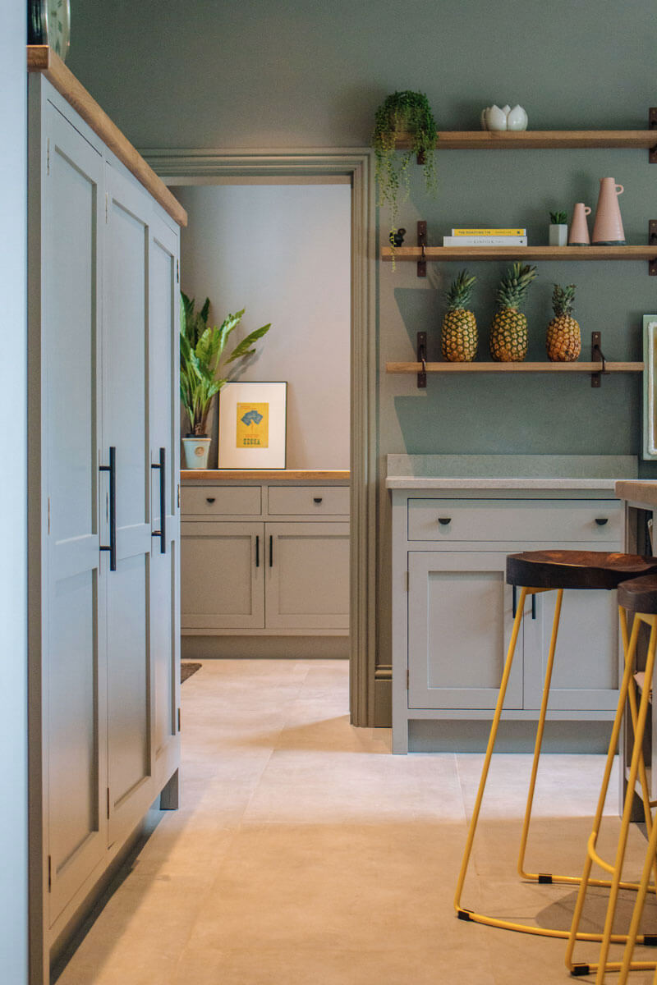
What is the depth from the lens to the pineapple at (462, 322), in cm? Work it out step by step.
Edge pixels: (463, 271), (463, 362)
True span parallel to the image plane ≈ 35.9 cm
Span in the image = 362 - 271 = 91 px
Focal length ≈ 930 px
Distance = focal length * true span / span in the image = 930 * 35.9 / 91 = 366.9 cm
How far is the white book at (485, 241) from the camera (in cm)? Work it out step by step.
Edge pixels: (443, 241), (527, 240)
True span parallel to the image plane ≈ 33.1 cm
Span in the image = sqrt((527 - 443)^2 + (241 - 240)^2) = 84 px
Distance = focal length * true span / span in the image = 930 * 33.1 / 84 = 366.5 cm
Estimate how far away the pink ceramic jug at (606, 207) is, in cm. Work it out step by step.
Edge pixels: (608, 178), (608, 245)
True span parallel to the image plane ≈ 26.2 cm
Span in the image = 245 - 178 = 67 px
Distance = focal length * true span / span in the image = 930 * 26.2 / 67 = 363.7 cm
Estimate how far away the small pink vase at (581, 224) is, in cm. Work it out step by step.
Edge pixels: (580, 202), (578, 245)
True span parallel to the image plane ≈ 16.9 cm
Span in the image = sqrt((580 - 578)^2 + (245 - 202)^2) = 43 px
Distance = focal length * true span / span in the image = 930 * 16.9 / 43 = 365.5 cm
